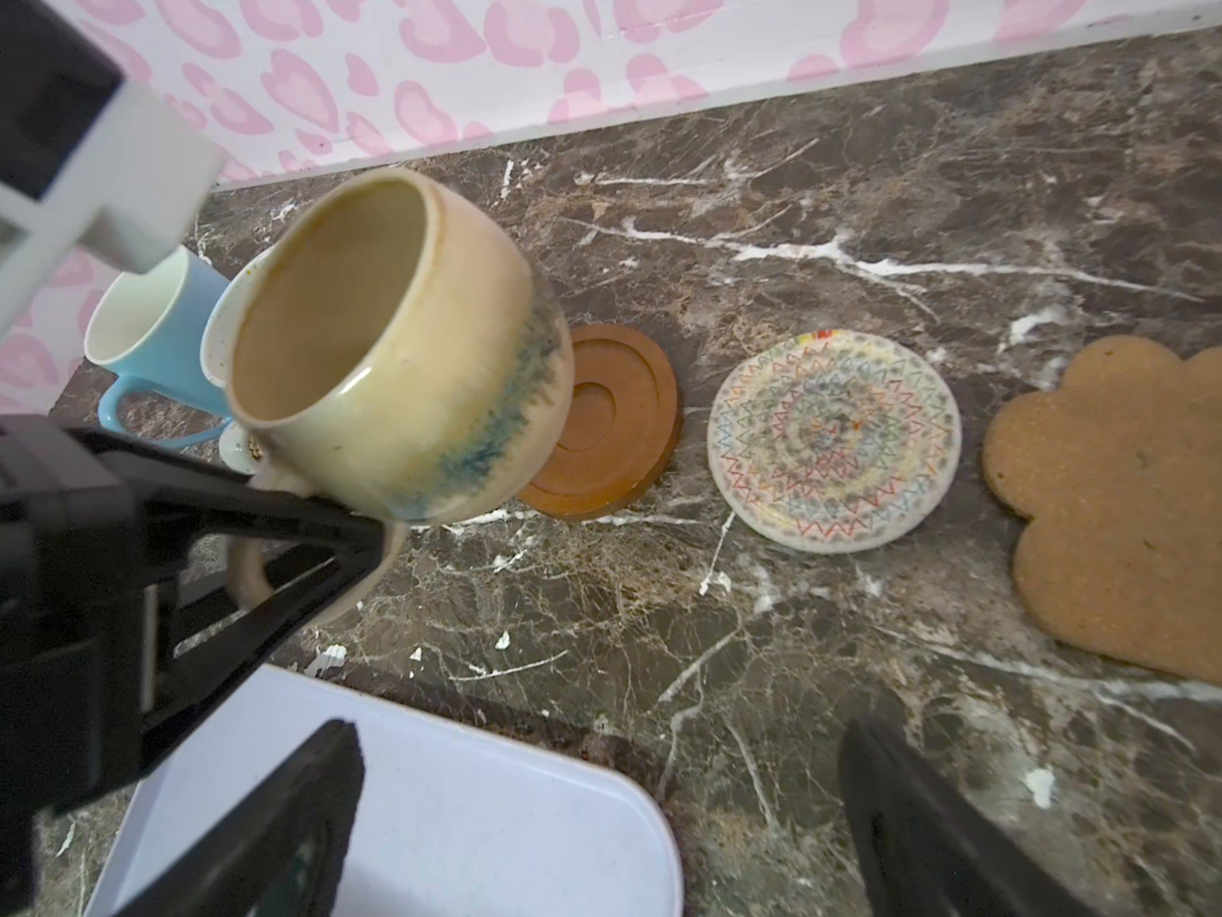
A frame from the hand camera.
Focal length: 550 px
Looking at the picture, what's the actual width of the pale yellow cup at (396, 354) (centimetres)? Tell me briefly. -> Looks like 11.3 cm.
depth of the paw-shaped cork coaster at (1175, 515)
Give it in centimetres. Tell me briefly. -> The depth is 19.3 cm.
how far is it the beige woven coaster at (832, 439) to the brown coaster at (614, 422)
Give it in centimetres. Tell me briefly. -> About 10.7 cm apart.
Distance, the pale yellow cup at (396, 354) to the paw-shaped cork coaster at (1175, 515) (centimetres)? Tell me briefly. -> Just about 26.7 cm.
